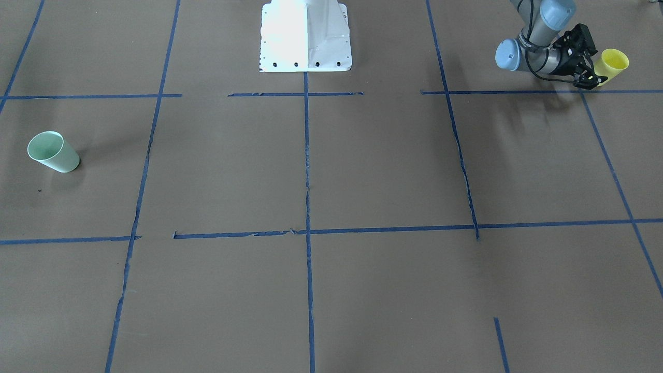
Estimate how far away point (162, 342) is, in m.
0.73
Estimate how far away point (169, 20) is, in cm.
108.4
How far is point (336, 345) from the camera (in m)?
0.74
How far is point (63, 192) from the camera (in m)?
0.85
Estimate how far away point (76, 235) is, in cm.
81.2
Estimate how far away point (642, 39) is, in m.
1.14
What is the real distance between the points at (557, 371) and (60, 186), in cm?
118.3
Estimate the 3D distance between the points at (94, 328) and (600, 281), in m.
1.10
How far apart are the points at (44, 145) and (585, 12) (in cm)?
162.8
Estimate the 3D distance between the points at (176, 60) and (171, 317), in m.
0.70
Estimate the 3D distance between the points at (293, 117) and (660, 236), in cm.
96.1
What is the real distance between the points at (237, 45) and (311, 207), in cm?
56.6
